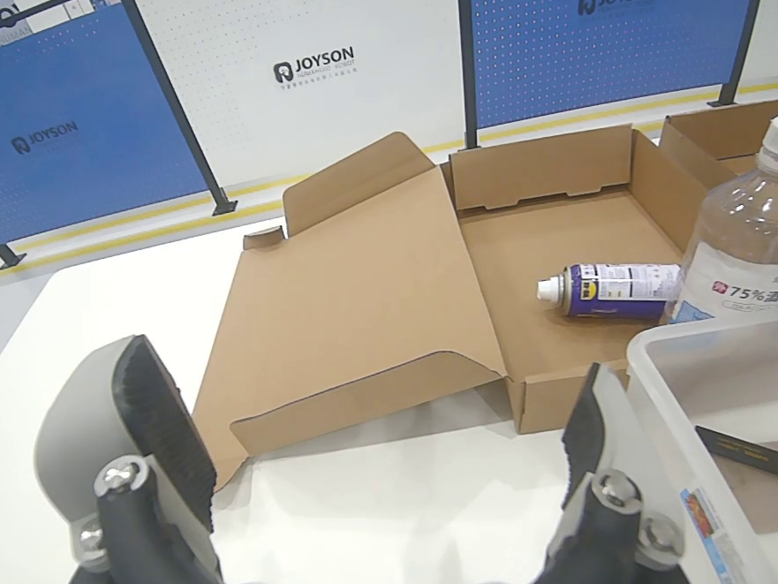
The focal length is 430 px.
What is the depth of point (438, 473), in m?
0.307
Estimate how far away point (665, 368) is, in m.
0.239
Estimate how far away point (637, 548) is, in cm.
7.6
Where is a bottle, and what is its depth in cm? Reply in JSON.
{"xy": [751, 247], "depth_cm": 22.2}
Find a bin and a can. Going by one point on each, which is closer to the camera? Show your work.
Bin: at (681, 552), depth ~ 7.8 cm
Can: at (609, 288), depth ~ 33.8 cm
Comparison: 7.8 < 33.8
Answer: bin
